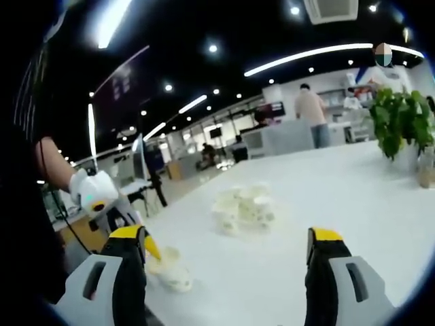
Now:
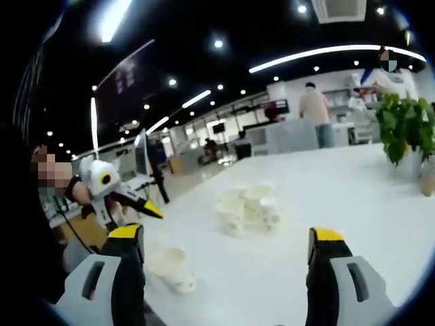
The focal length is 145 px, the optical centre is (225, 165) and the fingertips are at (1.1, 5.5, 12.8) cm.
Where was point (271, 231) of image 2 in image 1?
[266, 229]
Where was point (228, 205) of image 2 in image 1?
[223, 205]
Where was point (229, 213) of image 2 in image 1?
[223, 212]
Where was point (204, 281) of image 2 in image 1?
[201, 282]
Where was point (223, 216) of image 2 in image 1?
[219, 217]
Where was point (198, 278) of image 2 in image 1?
[195, 278]
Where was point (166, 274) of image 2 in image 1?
[161, 271]
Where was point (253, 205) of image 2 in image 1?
[247, 204]
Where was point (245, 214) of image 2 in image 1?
[239, 214]
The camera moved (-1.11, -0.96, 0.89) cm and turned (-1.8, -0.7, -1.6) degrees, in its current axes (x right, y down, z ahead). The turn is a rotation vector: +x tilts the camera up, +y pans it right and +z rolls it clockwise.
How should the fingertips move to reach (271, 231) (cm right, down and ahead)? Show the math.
Match in image 1: (266, 229)
Lens distortion: too large to triangulate
Estimated depth: about 31.1 cm
Right of the camera: about 11.2 cm
Down from the camera: about 16.0 cm
From the fingertips = (right, down, depth) - fingertips = (11.2, 16.0, 31.1) - (1.1, 5.5, 12.8) = (10.1, 10.5, 18.3) cm
Between the fingers? no
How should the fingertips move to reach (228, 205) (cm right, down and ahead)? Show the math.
Match in image 1: (223, 205)
Lens distortion: small
Corrected for the turn = (223, 205) rotated by (1.8, 0.7, 1.6) degrees = (224, 200)
Parallax in y = 200 - 205 = -5 px, too small to triangulate
Estimated depth: about 35.5 cm
Right of the camera: about 0.9 cm
Down from the camera: about 10.1 cm
From the fingertips = (right, down, depth) - fingertips = (0.9, 10.1, 35.5) - (1.1, 5.5, 12.8) = (-0.2, 4.6, 22.7) cm
Between the fingers? no
